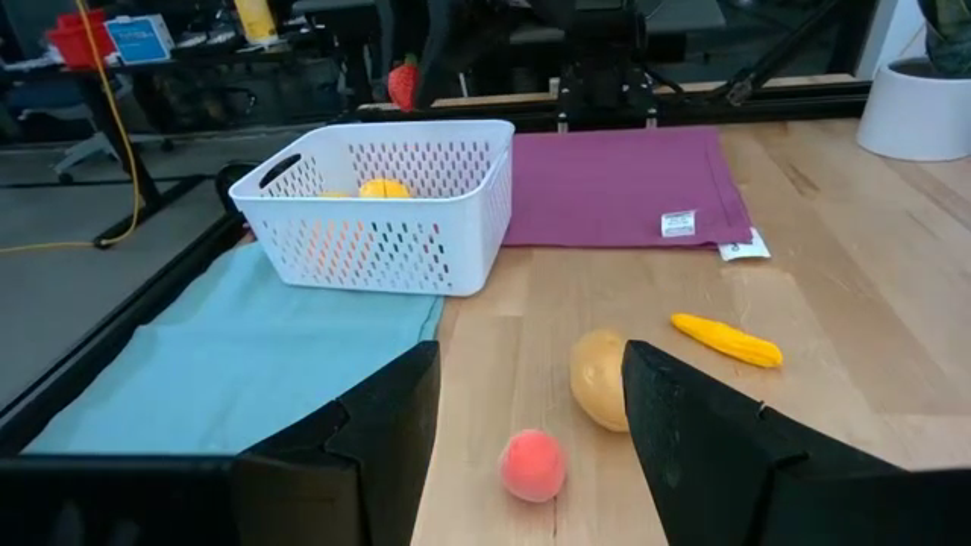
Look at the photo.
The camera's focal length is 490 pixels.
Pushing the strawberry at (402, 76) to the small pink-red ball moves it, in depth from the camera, closer
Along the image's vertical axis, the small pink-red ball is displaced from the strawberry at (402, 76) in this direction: down.
